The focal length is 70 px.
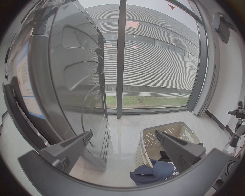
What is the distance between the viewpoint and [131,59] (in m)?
0.726

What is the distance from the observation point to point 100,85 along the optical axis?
33.4cm

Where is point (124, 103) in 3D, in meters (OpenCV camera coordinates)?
(0.025, 0.089, 0.999)

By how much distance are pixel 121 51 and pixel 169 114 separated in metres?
1.179

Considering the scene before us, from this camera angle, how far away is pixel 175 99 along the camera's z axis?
102.3 centimetres

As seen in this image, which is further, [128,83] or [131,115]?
[131,115]

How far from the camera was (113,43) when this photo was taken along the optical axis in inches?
23.52

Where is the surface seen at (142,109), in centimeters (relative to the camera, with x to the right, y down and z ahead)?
(32.7, 18.6, 103.2)

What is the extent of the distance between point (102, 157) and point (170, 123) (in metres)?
0.490

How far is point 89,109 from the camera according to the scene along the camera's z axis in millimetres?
207

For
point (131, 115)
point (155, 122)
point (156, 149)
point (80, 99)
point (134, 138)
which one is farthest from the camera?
point (131, 115)

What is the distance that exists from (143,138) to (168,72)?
3.006 feet

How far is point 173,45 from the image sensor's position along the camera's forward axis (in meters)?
0.626

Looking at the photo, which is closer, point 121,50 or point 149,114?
point 121,50

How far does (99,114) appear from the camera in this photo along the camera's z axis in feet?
1.039

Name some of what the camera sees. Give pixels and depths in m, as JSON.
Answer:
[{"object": "machine", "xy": [71, 76], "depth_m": 0.110}]

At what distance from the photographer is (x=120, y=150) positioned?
20.04 inches

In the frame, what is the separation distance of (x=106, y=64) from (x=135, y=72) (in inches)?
14.06
